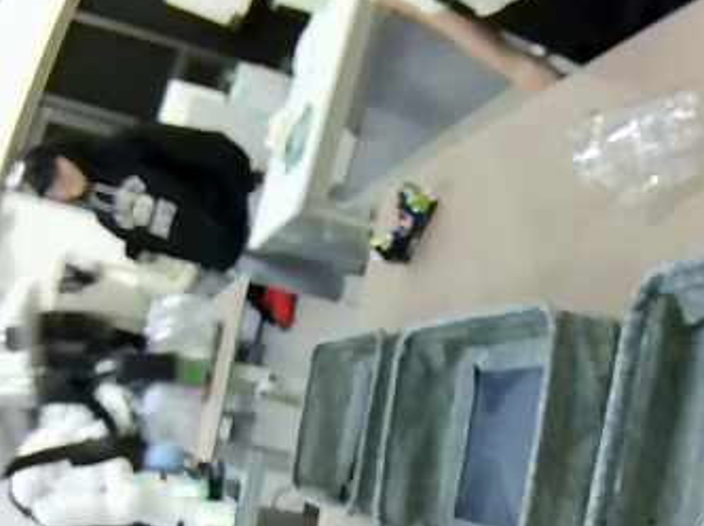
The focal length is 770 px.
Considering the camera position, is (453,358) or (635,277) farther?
(453,358)

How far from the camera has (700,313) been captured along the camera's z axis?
18.30 inches

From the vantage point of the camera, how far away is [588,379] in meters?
0.546

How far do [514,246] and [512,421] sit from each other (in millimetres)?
200

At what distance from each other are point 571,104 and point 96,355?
538 mm

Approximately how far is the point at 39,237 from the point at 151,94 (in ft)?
3.630

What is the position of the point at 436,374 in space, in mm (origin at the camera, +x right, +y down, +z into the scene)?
(89, 119, 814)

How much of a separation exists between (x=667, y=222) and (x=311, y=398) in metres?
0.658

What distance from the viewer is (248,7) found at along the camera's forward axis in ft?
14.501

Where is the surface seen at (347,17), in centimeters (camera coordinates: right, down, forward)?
(-2.8, -76.1, 233.4)

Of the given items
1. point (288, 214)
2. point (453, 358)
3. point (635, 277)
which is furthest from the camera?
point (288, 214)

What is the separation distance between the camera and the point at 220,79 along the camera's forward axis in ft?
15.307

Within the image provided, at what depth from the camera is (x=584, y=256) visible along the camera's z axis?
2.216ft

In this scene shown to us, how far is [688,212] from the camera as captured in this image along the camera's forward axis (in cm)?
55.6

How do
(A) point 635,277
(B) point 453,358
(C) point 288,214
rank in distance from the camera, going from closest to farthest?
(A) point 635,277 → (B) point 453,358 → (C) point 288,214

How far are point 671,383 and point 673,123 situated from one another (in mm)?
192

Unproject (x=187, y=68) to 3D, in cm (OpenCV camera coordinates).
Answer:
(-102.5, -119.4, 460.5)

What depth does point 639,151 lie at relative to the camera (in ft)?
1.802

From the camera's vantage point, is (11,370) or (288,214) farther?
(288,214)

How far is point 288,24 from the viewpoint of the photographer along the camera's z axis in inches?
184.26

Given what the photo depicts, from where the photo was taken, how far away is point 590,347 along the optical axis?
55.5 centimetres

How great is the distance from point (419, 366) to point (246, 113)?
375.4cm
